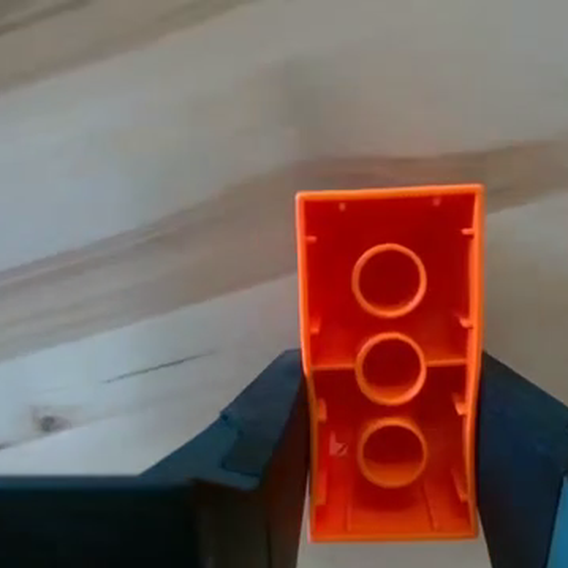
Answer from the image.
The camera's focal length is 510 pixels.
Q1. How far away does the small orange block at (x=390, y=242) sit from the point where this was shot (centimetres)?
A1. Around 9.2 centimetres

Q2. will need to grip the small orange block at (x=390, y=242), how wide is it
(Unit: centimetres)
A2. Around 3.0 centimetres

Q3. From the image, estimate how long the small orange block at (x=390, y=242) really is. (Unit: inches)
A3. Around 2.4 inches

